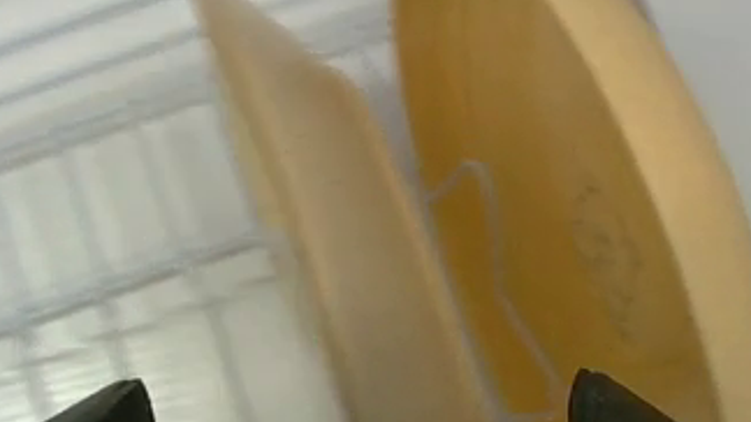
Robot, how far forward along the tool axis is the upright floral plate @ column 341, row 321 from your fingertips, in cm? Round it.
The along-axis distance from the fingertips to the upright floral plate @ column 341, row 321 works out to 1 centimeter.

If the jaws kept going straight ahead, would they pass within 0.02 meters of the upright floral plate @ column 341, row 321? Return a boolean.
true

